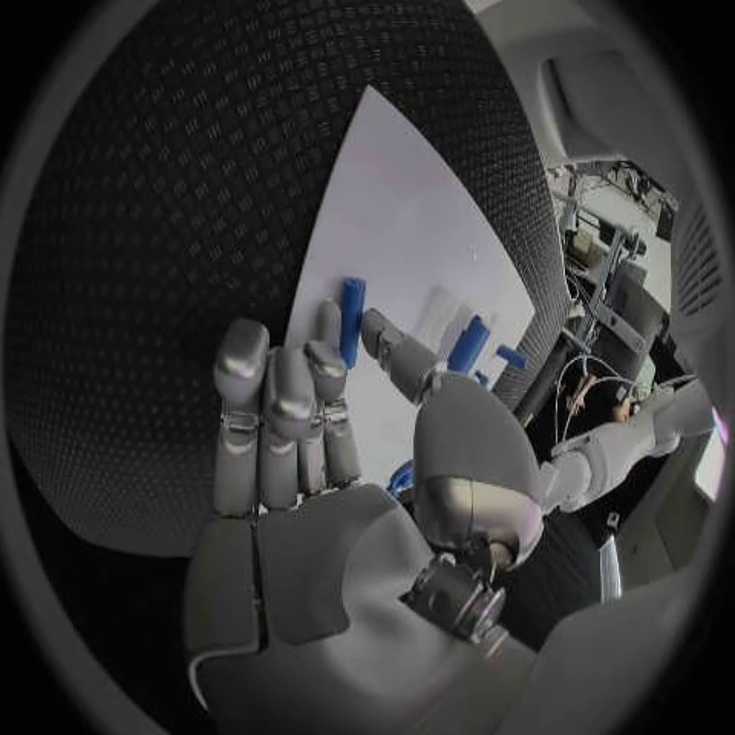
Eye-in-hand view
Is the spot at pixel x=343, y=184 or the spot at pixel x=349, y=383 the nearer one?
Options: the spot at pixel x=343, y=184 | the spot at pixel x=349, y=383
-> the spot at pixel x=343, y=184
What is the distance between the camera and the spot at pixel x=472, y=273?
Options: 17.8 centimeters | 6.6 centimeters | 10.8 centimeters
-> 17.8 centimeters
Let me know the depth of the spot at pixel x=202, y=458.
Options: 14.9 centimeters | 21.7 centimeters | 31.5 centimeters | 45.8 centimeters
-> 14.9 centimeters
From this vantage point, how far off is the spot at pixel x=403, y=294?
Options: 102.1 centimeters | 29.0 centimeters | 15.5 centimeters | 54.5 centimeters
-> 15.5 centimeters
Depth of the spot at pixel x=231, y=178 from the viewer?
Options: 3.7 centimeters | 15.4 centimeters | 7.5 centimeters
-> 7.5 centimeters
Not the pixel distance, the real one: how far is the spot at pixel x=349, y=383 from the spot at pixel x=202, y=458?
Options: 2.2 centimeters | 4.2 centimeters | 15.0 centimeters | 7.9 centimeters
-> 15.0 centimeters
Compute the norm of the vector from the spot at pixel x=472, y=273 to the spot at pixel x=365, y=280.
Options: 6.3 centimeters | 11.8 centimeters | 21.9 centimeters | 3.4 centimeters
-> 11.8 centimeters
